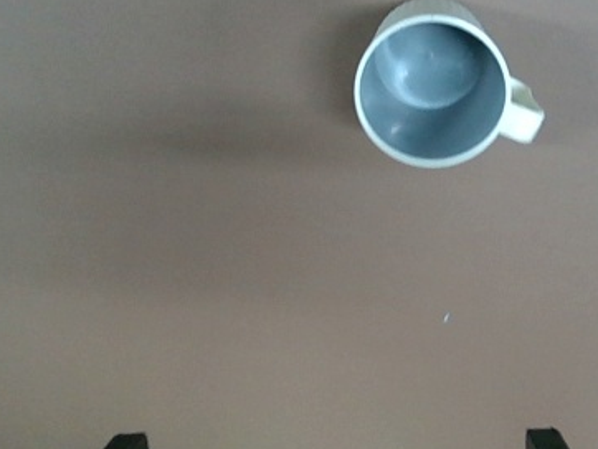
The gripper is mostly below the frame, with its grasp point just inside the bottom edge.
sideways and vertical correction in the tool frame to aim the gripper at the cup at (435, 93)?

right by 1.9in / up by 4.1in

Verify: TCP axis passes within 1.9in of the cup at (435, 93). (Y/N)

N

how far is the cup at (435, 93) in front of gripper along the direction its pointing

10.9in

